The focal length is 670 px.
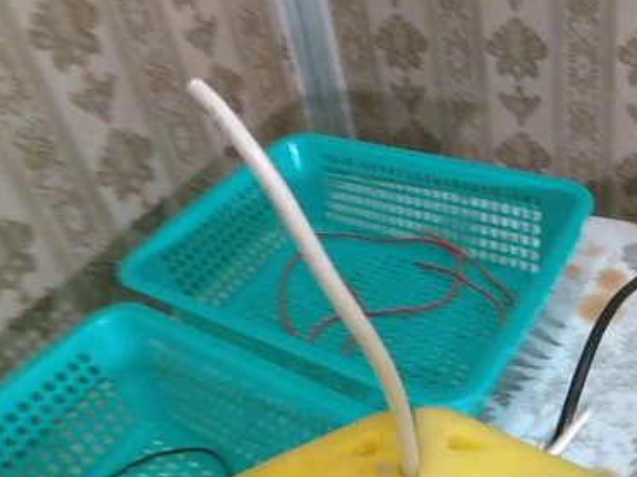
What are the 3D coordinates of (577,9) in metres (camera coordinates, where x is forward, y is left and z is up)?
(0.618, -0.253, 0.225)

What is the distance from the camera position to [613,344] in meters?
0.545

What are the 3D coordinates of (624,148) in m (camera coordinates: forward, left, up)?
(0.680, -0.328, 0.096)

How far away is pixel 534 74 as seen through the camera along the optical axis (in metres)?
0.687

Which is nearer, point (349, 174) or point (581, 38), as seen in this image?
point (581, 38)

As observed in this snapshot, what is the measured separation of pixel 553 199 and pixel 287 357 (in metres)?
0.268

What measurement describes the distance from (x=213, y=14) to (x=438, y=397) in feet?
1.557

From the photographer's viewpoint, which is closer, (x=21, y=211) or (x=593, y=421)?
(x=593, y=421)

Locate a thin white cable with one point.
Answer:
(313,241)

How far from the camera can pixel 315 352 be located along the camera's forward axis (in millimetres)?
475

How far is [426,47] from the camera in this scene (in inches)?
29.24

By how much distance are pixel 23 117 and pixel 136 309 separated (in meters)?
0.179

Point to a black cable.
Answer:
[617,301]

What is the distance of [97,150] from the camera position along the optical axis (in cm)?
62.3

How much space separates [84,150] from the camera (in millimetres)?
613

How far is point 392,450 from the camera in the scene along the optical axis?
8.0 cm

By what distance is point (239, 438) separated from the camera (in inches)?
20.75

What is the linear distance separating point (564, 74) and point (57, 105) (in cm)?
48.5

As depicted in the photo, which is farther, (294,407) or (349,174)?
(349,174)
